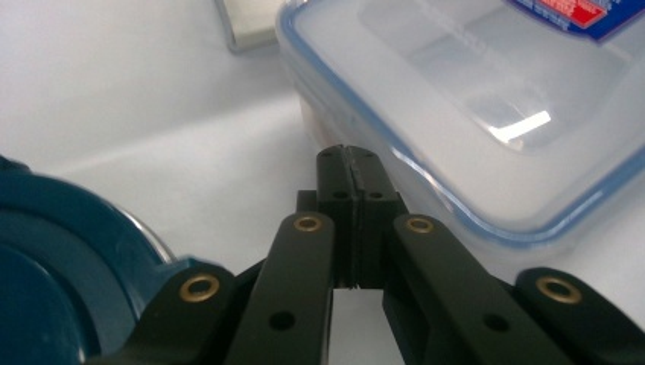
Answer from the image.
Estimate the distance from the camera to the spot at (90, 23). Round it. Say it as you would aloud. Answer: Twenty-three centimetres.
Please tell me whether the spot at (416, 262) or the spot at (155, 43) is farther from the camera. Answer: The spot at (155, 43).
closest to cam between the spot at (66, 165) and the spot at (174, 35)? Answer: The spot at (66, 165).
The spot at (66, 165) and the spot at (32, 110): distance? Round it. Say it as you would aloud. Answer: Five centimetres.
